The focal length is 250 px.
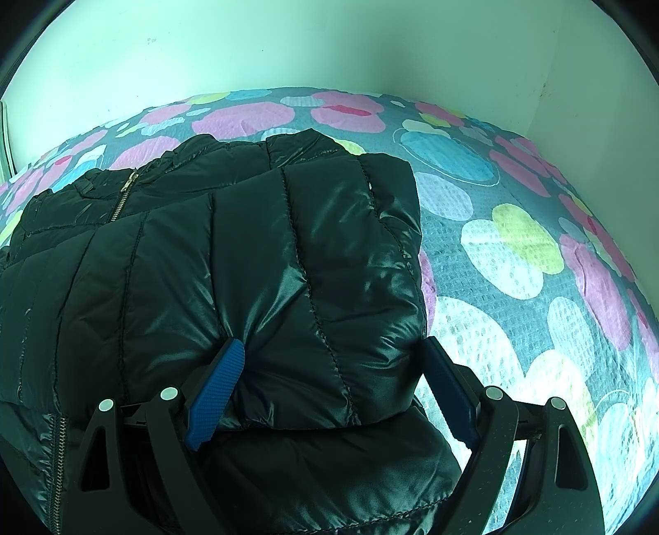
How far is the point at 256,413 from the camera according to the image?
8.7cm

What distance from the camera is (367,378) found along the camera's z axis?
3.76 inches

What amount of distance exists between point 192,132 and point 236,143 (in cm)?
15.4

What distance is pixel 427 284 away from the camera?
0.501ft

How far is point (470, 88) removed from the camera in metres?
0.471

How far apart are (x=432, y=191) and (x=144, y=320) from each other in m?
0.248

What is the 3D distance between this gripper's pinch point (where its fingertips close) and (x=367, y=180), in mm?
90

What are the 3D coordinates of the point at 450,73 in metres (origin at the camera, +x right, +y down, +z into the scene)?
(0.295, -0.514, 0.441)

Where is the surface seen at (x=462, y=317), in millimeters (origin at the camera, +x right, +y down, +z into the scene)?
(78, 26, 138)

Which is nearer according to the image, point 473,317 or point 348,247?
point 348,247

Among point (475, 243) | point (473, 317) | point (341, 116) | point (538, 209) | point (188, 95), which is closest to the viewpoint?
point (473, 317)

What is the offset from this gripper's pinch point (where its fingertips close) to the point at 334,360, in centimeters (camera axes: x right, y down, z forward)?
(-0.1, -0.2, -3.2)

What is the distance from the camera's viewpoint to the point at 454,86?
471 millimetres

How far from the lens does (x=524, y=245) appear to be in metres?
0.192

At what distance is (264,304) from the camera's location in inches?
4.11

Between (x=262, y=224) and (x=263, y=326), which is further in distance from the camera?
(x=262, y=224)

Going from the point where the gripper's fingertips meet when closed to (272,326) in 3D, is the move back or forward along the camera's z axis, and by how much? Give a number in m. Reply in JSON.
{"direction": "back", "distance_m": 0.028}

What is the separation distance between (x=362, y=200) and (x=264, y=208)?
5.1 centimetres

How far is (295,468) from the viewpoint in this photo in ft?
0.261

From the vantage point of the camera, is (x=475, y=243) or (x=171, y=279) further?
(x=475, y=243)

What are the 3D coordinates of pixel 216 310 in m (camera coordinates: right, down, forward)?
(-0.054, 0.016, 0.105)

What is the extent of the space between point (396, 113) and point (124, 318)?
0.478 meters

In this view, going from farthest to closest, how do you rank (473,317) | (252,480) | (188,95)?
(188,95) > (473,317) > (252,480)

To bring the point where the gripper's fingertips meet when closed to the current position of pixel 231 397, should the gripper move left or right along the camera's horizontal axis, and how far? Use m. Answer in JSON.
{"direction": "left", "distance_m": 0.044}

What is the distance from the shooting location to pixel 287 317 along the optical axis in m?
0.103

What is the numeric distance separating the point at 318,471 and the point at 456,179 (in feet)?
0.958

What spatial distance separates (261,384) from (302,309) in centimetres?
3.6
